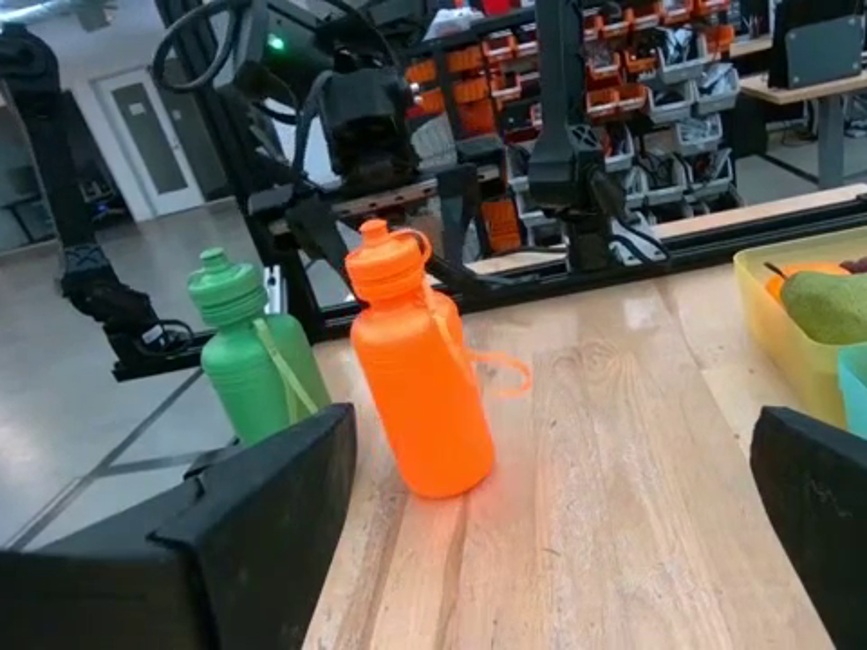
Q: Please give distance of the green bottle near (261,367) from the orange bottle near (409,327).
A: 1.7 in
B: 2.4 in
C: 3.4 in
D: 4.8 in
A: D: 4.8 in
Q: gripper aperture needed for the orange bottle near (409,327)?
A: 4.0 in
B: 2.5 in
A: B: 2.5 in
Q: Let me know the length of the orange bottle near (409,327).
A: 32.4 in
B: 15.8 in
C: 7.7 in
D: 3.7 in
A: C: 7.7 in
